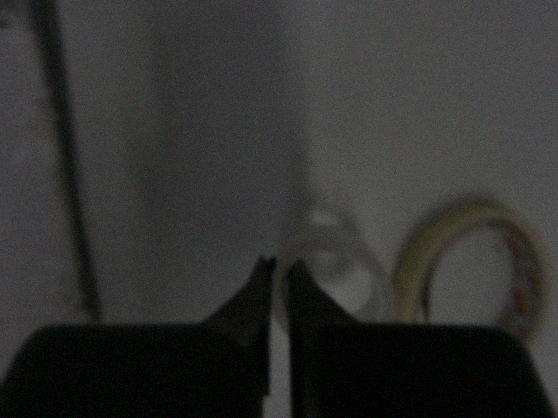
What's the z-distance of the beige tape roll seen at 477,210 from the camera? 161 mm.
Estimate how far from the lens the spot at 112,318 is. 172 mm.
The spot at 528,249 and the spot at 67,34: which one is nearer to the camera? The spot at 67,34.
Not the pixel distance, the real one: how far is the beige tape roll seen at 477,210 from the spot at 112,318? 187 mm.
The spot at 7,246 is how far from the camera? 157 mm.
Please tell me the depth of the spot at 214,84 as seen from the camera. 149 mm.
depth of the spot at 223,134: 154 mm.
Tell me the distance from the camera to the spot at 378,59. 149 mm.
